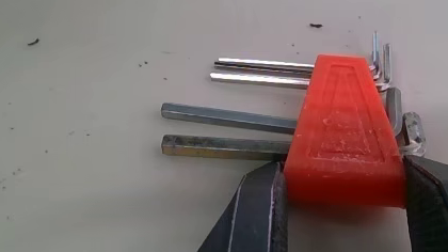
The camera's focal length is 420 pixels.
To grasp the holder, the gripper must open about 2 centimetres.
